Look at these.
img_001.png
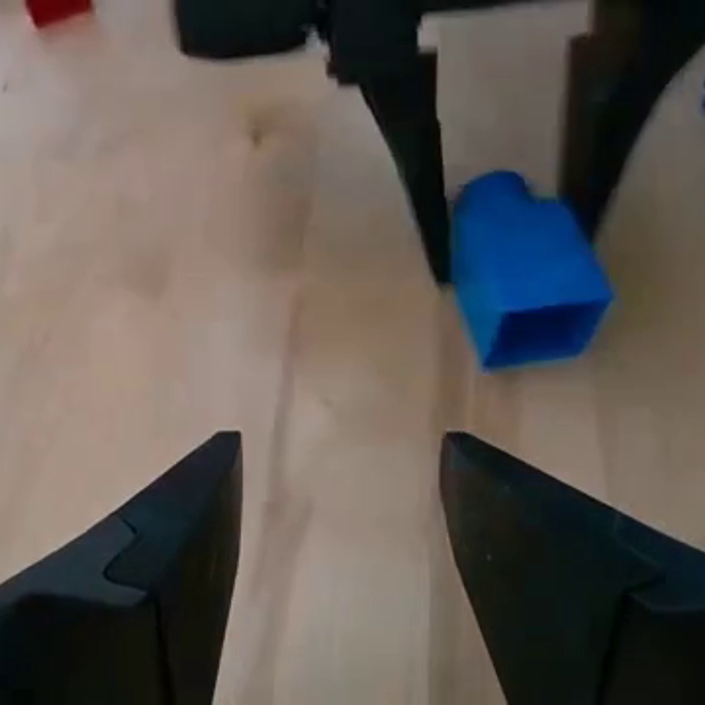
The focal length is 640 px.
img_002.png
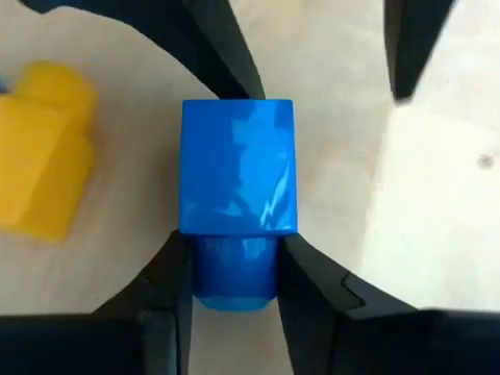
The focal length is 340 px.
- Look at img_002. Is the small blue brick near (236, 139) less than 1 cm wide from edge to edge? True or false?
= False
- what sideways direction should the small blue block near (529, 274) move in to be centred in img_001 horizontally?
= left
